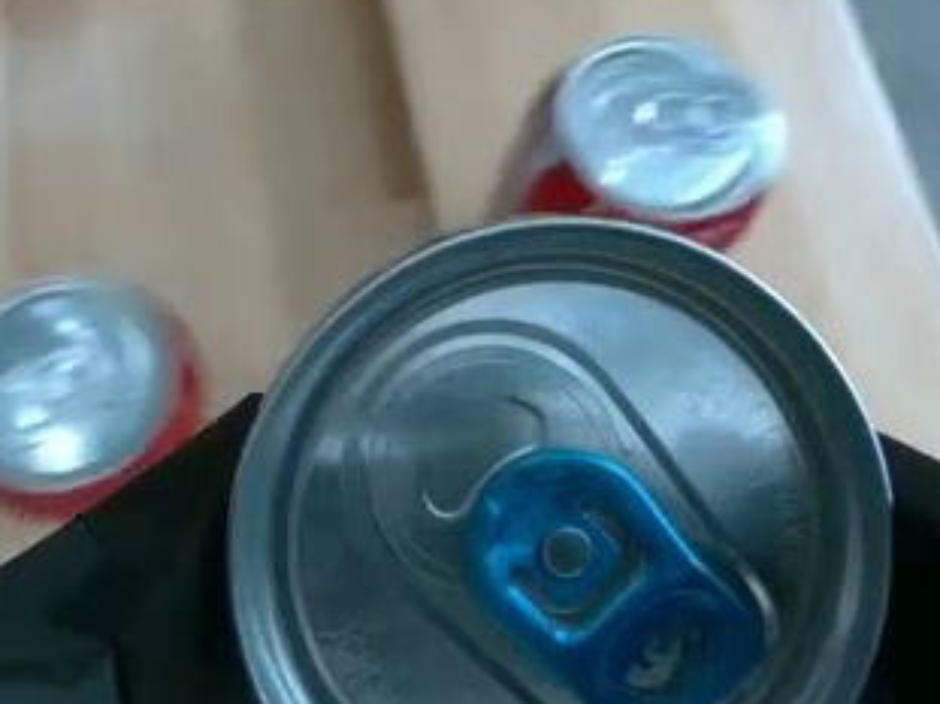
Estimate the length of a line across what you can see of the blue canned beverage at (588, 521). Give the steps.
Actual span ≈ 5.2 cm
Opposite edges: (231, 521), (887, 521)
Span in the image = 887 - 231 = 656 px
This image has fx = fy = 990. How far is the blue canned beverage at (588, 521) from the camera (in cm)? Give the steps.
Depth = focal length × actual span / span in the image = 990 × 5.2 / 656 = 7.8 cm
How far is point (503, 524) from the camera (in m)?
0.076
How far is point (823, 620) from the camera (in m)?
0.075
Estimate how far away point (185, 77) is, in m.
0.413
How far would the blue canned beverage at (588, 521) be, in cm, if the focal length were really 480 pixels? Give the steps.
Depth = focal length × actual span / span in the image = 480 × 5.2 / 656 = 3.8 cm
